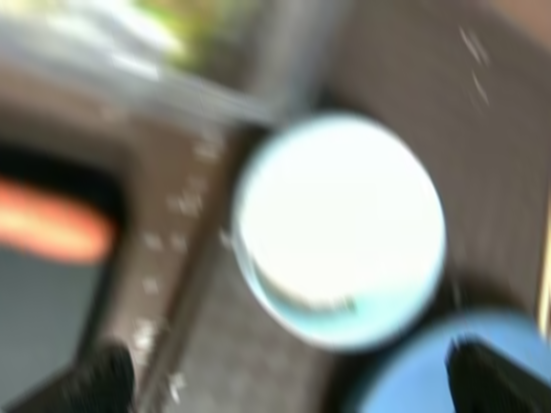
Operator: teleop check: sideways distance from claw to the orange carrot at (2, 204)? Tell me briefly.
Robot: Should be 5.2 inches left.
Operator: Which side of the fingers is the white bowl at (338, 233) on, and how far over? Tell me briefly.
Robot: 1.1 inches right.
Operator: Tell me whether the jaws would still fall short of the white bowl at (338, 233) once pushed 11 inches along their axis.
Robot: no
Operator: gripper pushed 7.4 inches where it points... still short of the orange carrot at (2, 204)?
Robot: no
